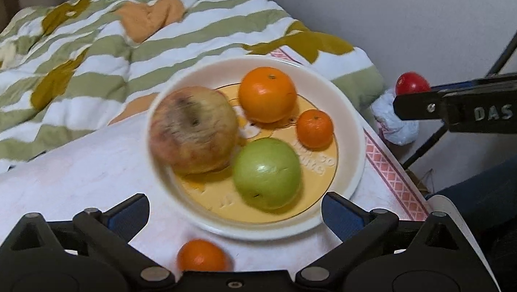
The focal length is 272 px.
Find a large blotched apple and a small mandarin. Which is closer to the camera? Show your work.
Large blotched apple: at (194, 130), depth ≈ 19.8 cm
Small mandarin: at (314, 129), depth ≈ 23.8 cm
Depths: 19.8 < 23.8
Closer: large blotched apple
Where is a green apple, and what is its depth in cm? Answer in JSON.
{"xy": [266, 171], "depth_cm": 19.1}
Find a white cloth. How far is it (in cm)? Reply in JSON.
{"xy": [90, 164], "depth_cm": 24.8}
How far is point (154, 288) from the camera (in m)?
0.056
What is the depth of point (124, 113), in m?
0.507
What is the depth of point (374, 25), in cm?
65.4
